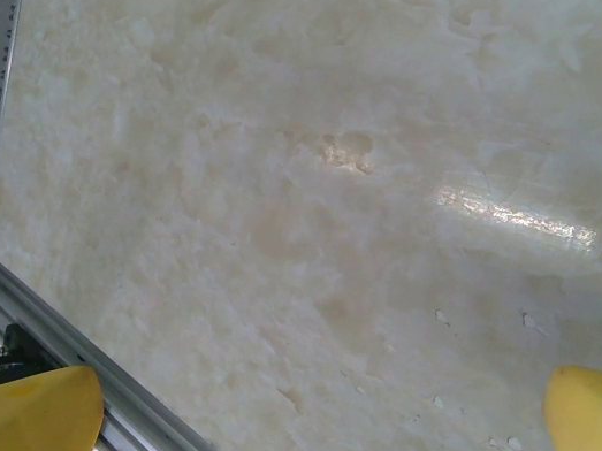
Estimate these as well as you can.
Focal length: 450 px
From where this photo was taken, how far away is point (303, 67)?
From the viewpoint of this photo, point (303, 67) is 33.7 cm away.
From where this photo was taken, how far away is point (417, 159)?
From the viewpoint of this photo, point (417, 159) is 28.9 cm away.
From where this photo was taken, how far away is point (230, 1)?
From the viewpoint of this photo, point (230, 1) is 37.7 cm away.
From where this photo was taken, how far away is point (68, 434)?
From the viewpoint of this photo, point (68, 434) is 8.5 cm away.
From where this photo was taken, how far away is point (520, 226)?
From the viewpoint of this photo, point (520, 226) is 25.5 cm away.
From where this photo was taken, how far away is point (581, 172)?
From the viewpoint of this photo, point (581, 172) is 23.7 cm away.
